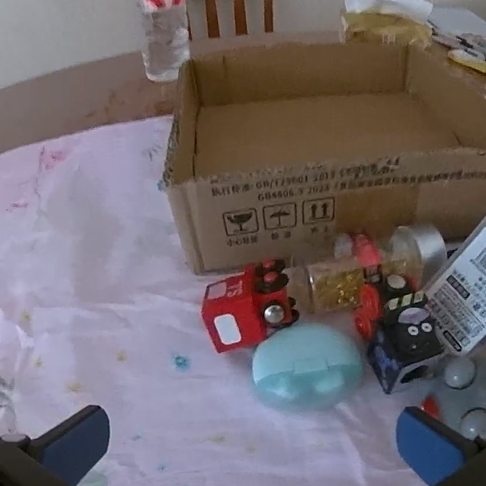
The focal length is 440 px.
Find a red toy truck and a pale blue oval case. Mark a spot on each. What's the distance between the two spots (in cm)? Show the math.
Red toy truck: at (244, 308), depth ~ 22.9 cm
Pale blue oval case: at (306, 373), depth ~ 22.2 cm
Gap across the image ~ 4.6 cm
Depth gap = 22.9 - 22.2 = 0.7 cm
Distance = sqrt(gap across the image**2 + depth gap**2) = sqrt(4.6**2 + 0.7**2) = 4.7 cm
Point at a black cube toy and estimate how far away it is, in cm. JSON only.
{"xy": [407, 346], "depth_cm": 20.6}
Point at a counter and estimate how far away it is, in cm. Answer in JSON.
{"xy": [52, 93], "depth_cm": 54.3}
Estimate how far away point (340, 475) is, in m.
0.205
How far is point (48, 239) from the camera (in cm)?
32.2
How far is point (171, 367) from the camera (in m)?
0.250
